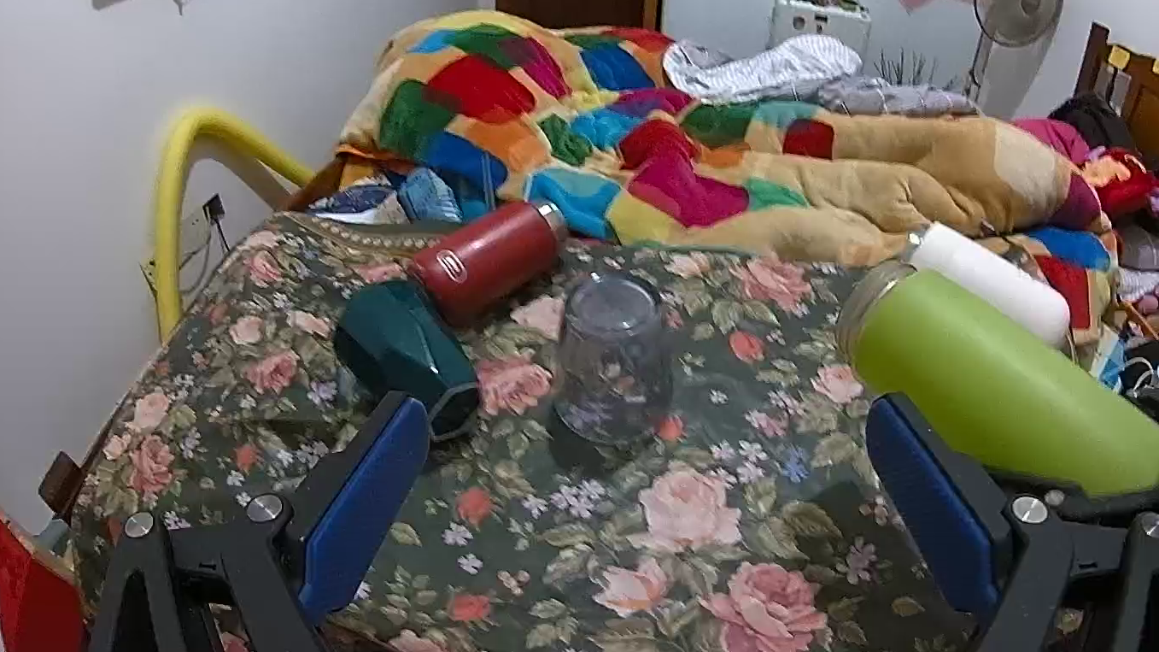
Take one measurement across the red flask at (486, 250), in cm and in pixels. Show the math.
Real span ≈ 6.0 cm
Endpoints: (468, 224), (515, 292)
Apparent span = √((515 − 468)² + (292 − 224)²) = 83 px
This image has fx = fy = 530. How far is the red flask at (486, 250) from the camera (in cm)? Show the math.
Depth = focal length × real span ÷ apparent span = 530 × 6.0 ÷ 83 = 38.3 cm
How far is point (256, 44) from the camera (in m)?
1.069
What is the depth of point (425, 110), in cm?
72.7
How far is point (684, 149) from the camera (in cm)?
72.5
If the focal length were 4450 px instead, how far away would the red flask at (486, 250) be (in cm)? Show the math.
Depth = focal length × real span ÷ apparent span = 4450 × 6.0 ÷ 83 = 321.7 cm
